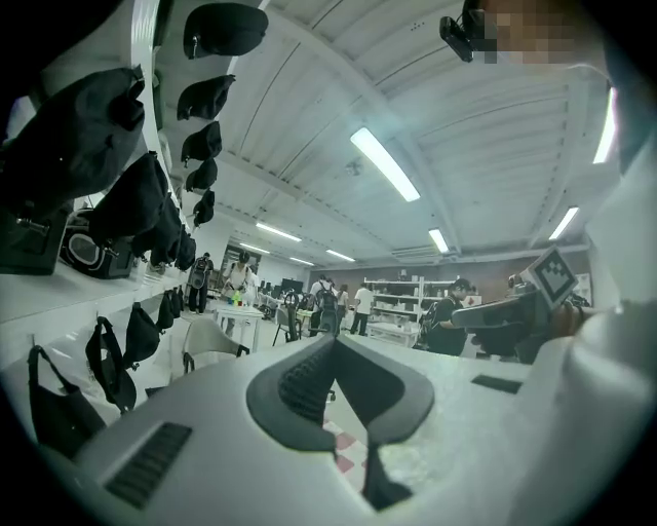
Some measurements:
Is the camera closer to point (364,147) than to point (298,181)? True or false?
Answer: true
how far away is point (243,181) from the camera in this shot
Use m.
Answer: As far as I can tell, point (243,181) is 2.4 meters from the camera.
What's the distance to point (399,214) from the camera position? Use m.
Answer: Seen from the camera, point (399,214) lies at a depth of 2.8 meters.
